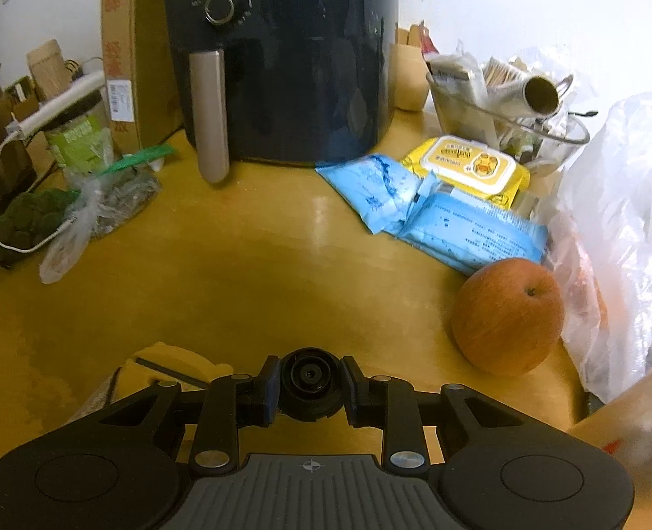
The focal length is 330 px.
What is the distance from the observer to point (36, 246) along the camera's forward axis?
0.872 ft

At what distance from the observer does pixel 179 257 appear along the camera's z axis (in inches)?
10.92

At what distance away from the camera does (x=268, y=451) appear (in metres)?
0.17

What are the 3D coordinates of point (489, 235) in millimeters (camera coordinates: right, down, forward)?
(132, -25, 244)

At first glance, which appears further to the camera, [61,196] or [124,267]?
[61,196]

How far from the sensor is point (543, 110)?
195 millimetres

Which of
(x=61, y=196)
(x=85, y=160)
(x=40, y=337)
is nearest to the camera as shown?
(x=40, y=337)

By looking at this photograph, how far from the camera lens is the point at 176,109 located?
41.7cm

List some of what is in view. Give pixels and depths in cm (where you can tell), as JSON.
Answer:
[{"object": "translucent plastic bag", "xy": [617, 225]}, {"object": "yellow wet-wipe pack", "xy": [468, 165], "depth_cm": 30.6}, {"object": "white power strip", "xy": [62, 103], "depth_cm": 28.0}]

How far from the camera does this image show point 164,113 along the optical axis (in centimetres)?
39.2

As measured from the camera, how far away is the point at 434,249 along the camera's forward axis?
265 mm

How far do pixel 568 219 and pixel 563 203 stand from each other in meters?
0.02

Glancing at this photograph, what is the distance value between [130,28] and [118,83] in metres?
0.08

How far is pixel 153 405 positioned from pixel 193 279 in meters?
0.20

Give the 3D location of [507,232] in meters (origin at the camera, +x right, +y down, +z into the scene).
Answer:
(0.149, -0.028, 0.243)

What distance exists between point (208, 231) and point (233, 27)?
199mm

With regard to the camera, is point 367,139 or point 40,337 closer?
point 40,337

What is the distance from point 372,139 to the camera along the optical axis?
0.36 metres
